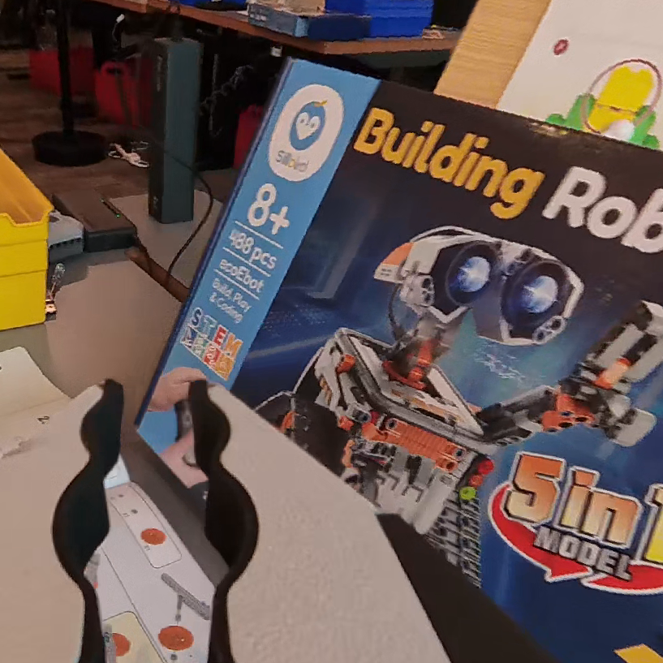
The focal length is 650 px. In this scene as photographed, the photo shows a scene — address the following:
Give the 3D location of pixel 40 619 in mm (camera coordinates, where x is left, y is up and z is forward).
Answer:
(34, -34, 67)

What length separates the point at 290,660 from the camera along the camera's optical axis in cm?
6.9

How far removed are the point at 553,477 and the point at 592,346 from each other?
0.05 meters

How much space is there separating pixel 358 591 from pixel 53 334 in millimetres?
495

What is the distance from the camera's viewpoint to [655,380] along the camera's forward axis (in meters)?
0.24

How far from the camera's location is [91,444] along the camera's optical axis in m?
0.10

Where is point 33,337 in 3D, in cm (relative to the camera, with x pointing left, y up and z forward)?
(24.9, -0.2, 50.9)

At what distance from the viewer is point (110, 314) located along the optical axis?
0.56 meters

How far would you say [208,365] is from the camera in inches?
14.23

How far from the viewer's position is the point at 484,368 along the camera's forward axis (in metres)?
0.27

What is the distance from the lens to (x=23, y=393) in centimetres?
43.1

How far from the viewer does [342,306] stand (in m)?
0.31

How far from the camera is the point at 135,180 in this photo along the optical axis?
3.16m

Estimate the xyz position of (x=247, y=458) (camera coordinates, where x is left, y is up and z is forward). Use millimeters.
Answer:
(14, -21, 105)
